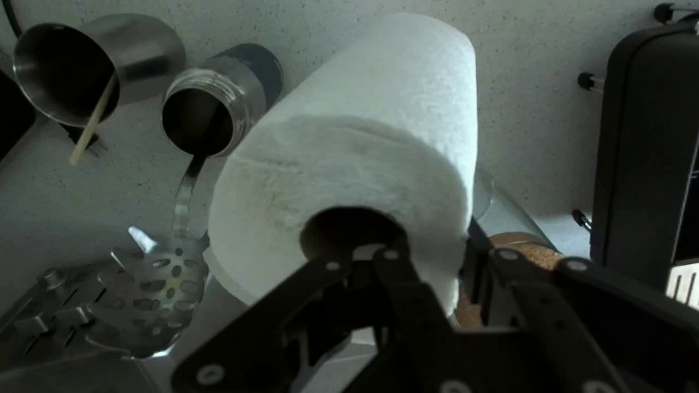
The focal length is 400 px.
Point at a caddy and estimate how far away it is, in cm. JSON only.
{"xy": [639, 153], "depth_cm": 40.1}
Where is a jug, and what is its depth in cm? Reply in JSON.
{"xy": [143, 55], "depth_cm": 37.2}
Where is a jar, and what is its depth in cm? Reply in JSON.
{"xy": [519, 236], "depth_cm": 36.0}
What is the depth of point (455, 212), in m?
0.144
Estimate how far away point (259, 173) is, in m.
0.145
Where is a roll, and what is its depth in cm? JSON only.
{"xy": [355, 136], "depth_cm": 13.5}
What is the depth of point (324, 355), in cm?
11.9
